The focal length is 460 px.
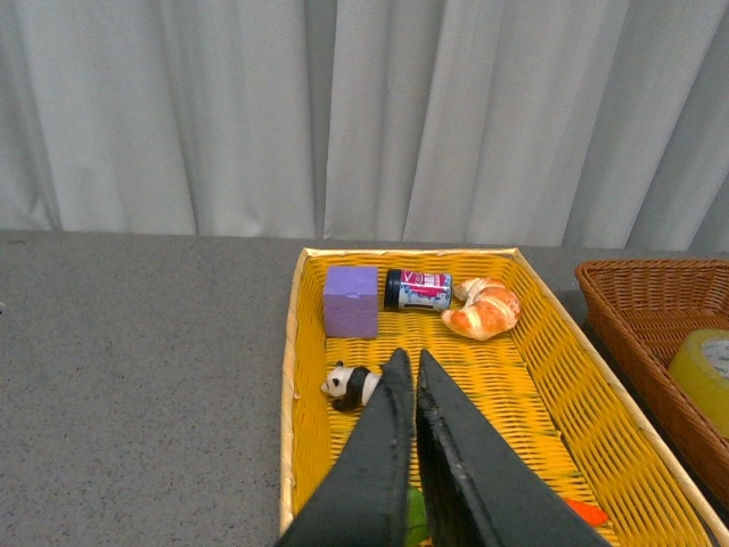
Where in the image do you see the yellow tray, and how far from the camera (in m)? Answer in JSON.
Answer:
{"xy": [294, 376], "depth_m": 0.377}

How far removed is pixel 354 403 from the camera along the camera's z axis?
0.412 metres

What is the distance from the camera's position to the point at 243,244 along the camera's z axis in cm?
69.2

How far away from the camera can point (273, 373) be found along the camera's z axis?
471 millimetres

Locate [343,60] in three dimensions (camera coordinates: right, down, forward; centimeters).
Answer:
(-2.5, -27.1, 55.8)

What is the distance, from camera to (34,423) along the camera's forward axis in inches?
15.88

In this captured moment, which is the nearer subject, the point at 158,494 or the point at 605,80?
the point at 158,494

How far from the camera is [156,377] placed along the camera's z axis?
45.5cm

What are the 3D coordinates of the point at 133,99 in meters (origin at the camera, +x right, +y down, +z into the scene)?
(-0.301, -0.237, 0.590)

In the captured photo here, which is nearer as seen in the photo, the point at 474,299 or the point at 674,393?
the point at 674,393

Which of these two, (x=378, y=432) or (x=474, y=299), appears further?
(x=474, y=299)

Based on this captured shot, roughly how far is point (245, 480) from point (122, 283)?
13.81 inches

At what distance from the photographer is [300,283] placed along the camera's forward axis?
1.668 feet

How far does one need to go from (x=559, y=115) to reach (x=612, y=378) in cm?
40.2

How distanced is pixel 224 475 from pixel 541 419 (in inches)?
11.48

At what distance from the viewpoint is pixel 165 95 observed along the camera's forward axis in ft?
1.943

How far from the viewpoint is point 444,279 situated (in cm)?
54.4

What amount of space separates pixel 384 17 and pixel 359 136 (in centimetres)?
14.4
